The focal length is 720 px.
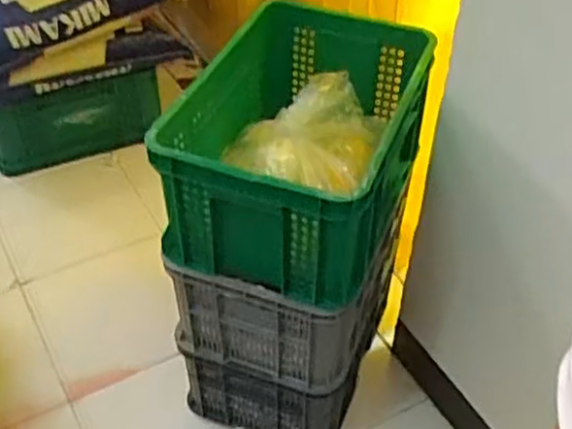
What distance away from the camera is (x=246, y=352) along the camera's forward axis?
51.38 inches

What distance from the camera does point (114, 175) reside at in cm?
195.7

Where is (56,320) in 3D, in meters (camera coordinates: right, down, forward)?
(-0.545, 0.254, 1.726)

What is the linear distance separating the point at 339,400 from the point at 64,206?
40.94 inches

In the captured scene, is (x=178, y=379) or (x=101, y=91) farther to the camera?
(x=101, y=91)

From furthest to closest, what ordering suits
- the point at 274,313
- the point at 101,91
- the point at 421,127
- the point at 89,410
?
the point at 101,91
the point at 89,410
the point at 421,127
the point at 274,313

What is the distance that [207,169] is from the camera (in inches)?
40.45

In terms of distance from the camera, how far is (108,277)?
5.745 feet

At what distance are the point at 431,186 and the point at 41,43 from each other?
0.965m

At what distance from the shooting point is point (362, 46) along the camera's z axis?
1.360m

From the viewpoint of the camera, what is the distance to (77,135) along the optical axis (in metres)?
1.955

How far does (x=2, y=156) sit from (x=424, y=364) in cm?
119.7

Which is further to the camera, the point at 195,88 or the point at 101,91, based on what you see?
the point at 101,91

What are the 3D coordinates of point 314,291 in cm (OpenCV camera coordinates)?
(4.6, 12.6, 117.2)

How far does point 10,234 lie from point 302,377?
1023mm

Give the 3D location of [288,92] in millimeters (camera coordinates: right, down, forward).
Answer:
(6, -231, 1385)

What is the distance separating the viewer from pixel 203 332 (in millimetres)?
1324

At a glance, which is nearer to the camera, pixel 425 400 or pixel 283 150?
pixel 283 150

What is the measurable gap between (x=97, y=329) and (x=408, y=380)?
74.9 cm

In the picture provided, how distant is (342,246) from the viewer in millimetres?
1121

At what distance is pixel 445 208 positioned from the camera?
60.59 inches

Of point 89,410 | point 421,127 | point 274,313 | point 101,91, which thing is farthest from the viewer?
point 101,91

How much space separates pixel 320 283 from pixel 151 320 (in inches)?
28.05
